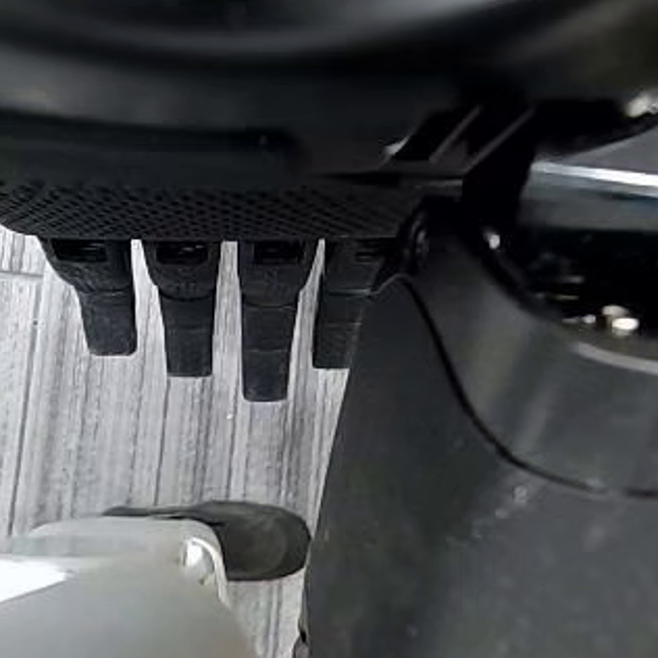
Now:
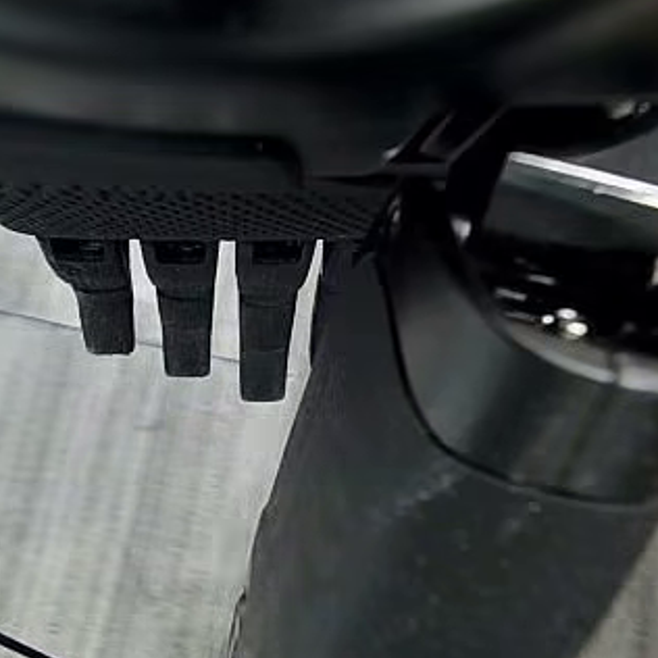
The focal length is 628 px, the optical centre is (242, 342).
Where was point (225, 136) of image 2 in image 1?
on the gripper
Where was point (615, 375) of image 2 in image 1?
moved
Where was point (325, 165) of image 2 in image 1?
on the gripper
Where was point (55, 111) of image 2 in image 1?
on the gripper
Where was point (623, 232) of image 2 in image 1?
on the gripper
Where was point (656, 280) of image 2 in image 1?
on the gripper
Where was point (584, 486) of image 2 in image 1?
on the gripper
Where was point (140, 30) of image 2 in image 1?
on the gripper
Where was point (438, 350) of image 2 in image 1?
on the gripper
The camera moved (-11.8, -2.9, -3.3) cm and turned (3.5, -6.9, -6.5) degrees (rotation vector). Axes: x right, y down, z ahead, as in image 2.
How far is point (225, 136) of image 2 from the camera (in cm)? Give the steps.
In image 1: it moves with the camera, so can't triangulate
Depth by eye: about 5.5 cm
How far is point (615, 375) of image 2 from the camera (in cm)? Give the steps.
In image 1: it moved, so can't triangulate
Depth by eye: about 5.0 cm
